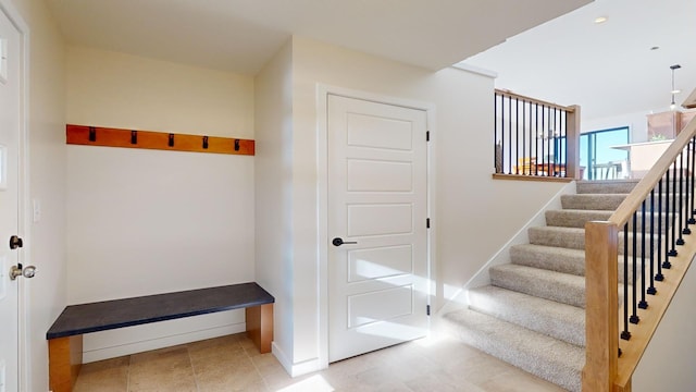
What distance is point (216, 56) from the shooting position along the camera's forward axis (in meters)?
2.85

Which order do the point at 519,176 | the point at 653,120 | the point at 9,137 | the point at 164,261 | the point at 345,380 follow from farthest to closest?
the point at 653,120 > the point at 519,176 > the point at 164,261 > the point at 345,380 > the point at 9,137

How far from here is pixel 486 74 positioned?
11.7 ft

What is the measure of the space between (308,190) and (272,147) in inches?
23.4

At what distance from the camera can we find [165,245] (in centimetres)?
294

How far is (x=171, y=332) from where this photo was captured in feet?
9.68

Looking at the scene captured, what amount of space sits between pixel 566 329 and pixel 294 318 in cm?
205

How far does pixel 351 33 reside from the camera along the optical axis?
245cm

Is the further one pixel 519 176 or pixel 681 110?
pixel 681 110

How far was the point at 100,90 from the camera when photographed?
8.94ft

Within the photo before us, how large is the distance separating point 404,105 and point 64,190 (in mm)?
2768

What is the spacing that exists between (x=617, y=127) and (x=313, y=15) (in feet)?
33.0

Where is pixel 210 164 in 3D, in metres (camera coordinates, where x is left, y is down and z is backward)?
(1.26, -0.28, -3.11)

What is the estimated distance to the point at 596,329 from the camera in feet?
6.03

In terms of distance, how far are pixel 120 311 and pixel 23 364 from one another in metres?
0.77

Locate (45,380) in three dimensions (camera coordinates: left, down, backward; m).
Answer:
(1.85, 1.12, -2.06)

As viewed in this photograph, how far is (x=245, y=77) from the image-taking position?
3279 millimetres

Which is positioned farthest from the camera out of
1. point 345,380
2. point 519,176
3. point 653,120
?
point 653,120

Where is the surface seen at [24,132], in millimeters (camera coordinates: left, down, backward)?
(1663, -327, -1741)

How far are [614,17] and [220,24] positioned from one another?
4453 millimetres

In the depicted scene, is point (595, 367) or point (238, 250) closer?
point (595, 367)

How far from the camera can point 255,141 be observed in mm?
3275

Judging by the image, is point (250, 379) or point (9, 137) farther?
point (250, 379)
